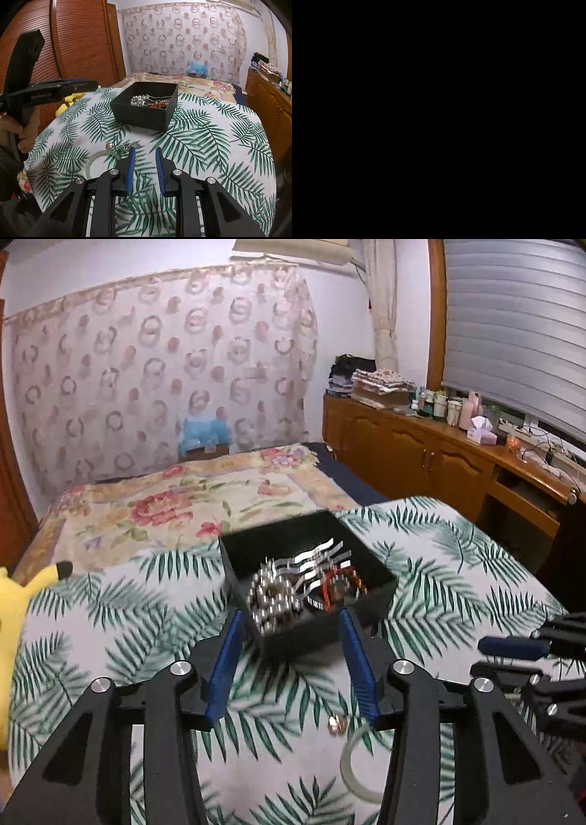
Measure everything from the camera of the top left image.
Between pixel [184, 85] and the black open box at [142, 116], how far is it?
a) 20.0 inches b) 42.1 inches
b

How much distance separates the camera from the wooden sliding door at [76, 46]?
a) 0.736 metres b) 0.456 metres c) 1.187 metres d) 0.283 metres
a

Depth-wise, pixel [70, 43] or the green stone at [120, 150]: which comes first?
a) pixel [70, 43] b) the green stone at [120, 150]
b

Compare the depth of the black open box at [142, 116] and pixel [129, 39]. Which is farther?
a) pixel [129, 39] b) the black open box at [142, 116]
a

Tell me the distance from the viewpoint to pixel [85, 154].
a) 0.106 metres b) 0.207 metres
b

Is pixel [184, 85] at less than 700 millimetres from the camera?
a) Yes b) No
b

